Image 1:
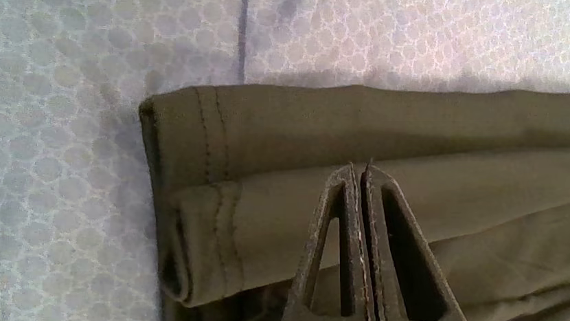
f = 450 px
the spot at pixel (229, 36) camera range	16.2 centimetres.
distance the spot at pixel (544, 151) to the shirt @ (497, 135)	4.1 centimetres.
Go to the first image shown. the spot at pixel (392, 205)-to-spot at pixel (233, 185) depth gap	5.0 centimetres.
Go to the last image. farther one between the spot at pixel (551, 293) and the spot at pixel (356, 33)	The spot at pixel (551, 293).
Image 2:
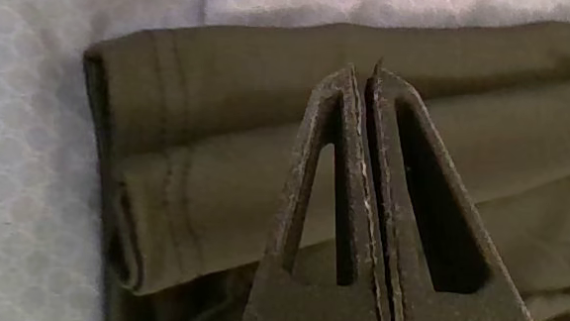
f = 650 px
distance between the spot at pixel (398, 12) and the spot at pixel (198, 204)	10.6 centimetres.
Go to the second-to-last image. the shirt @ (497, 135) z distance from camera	23.6 centimetres.
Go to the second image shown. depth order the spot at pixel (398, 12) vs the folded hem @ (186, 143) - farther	The spot at pixel (398, 12).
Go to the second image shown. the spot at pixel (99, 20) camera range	17.9 centimetres.
